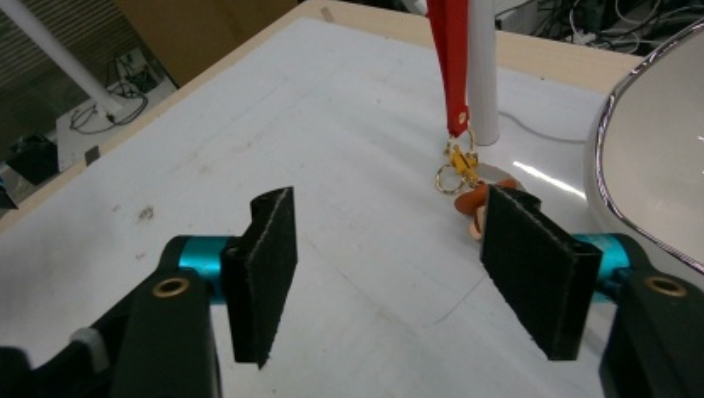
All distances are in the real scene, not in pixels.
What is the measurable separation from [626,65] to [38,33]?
7.214ft

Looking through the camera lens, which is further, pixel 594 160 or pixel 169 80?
pixel 169 80

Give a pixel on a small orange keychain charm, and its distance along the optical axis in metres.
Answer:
[471, 201], 0.234 metres

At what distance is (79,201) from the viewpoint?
17.06 inches

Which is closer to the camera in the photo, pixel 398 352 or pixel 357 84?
pixel 398 352

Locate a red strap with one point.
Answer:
[451, 60]

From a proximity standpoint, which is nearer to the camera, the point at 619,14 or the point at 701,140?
the point at 701,140

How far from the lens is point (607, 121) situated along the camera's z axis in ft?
0.55

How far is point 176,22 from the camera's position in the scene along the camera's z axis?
160.5 cm

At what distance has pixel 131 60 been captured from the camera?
6.384ft

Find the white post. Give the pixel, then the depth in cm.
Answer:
(483, 68), 23.4 cm

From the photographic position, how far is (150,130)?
1.606ft

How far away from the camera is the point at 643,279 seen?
0.07 m

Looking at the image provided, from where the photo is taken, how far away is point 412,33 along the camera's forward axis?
43.3 centimetres

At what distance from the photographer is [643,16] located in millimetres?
1229

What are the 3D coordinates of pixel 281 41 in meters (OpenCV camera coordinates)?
(-0.101, -0.226, 0.529)

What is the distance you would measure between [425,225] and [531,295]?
0.592ft

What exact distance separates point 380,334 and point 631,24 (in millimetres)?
1508

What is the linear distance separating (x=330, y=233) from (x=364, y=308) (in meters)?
0.07

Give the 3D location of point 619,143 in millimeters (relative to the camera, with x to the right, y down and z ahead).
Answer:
(136, -28, 186)
